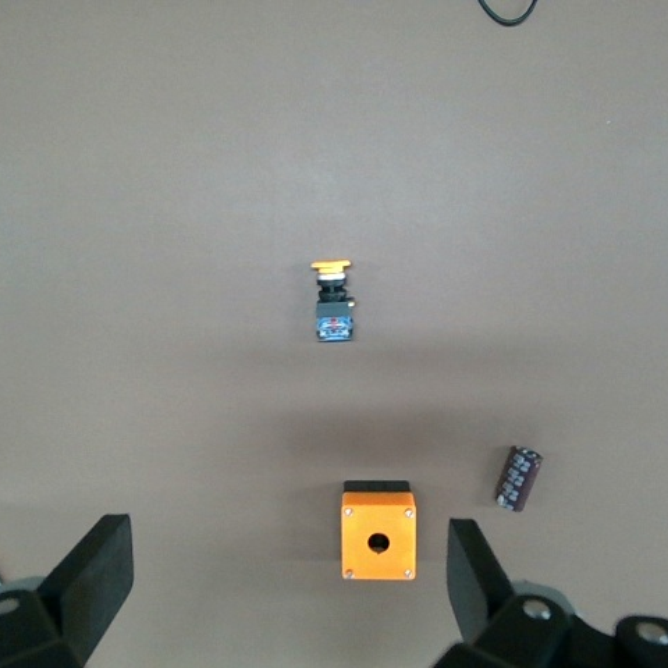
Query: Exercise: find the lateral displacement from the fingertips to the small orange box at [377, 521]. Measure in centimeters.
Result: 6.0 cm right.
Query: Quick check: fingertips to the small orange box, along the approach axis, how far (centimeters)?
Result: 34.3 cm.
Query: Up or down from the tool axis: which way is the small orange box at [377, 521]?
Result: Down.
